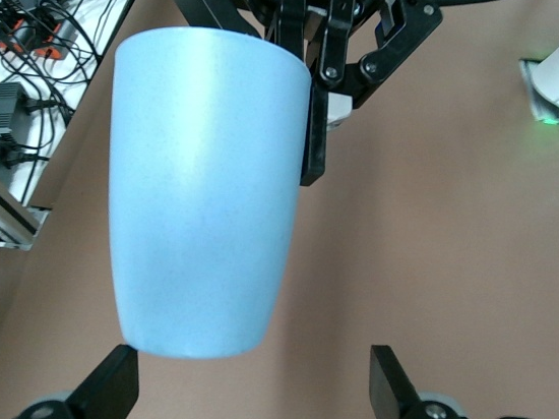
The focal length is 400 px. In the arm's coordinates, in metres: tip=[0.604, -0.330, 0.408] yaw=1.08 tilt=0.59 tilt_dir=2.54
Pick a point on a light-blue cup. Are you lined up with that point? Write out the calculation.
Light-blue cup: pixel (210, 102)
Going straight down, the gripper lands at: (255, 351)
Error right in the image ≈ -0.017 m
Error up in the image ≈ 0.072 m
Image right, in the arm's axes = (cos(yaw), sin(yaw)) = (cos(1.08), sin(1.08)) = (0.471, 0.882)
Image up, in the arm's axes = (-sin(yaw), cos(yaw)) = (-0.882, 0.471)
Move = error right × image right + error up × image up = -0.017 × (0.471, 0.882) + 0.072 × (-0.882, 0.471) = (-0.072, 0.019) m
Target = tip + move = (0.604, -0.330) + (-0.072, 0.019) = (0.532, -0.311) m
Distance to move = √((-0.072)² + 0.019²) = 0.074 m
Lined up (within 0.02 m)? 0.074 ≥ 0.02, so no
